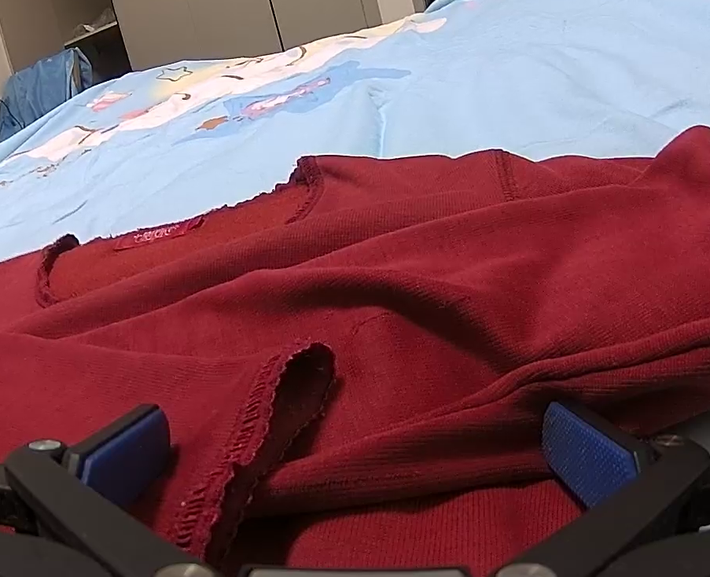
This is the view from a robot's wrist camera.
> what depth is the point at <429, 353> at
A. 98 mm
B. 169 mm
B
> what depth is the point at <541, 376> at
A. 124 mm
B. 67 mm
A
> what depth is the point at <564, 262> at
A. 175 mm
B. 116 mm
A
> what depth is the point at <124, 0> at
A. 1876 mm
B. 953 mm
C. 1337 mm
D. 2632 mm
D
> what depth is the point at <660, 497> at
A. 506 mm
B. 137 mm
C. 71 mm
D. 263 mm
C
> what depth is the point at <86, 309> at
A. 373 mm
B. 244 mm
B
